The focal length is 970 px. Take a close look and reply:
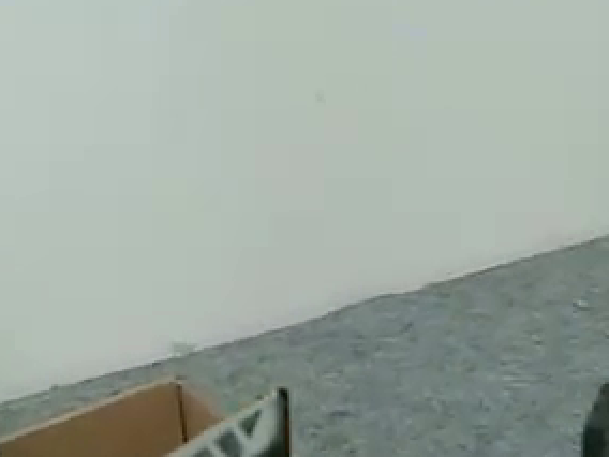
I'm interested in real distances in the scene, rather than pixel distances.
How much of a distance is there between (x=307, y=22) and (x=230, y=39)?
0.149 ft

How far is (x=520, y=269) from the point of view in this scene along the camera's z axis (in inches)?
25.18

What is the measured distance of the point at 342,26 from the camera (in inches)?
21.28

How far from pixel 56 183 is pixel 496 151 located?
278mm

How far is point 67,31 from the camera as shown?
0.475 metres

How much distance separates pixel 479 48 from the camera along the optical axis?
588mm

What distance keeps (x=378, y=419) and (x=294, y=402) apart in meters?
0.047

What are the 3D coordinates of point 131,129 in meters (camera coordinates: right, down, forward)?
(-0.088, -0.050, 0.505)

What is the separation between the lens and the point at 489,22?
586mm

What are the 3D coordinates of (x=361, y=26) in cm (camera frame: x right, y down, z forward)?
(3.2, -11.3, 54.6)

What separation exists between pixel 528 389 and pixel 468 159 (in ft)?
0.557

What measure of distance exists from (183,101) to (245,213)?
2.96 inches

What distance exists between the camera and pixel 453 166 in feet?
1.999

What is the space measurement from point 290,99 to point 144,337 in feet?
0.508

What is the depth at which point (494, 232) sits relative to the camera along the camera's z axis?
64.4 centimetres

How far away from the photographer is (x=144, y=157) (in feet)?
1.683

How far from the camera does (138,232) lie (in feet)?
1.725

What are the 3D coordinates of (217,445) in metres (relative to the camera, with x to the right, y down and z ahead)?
(-0.010, 0.025, 0.114)
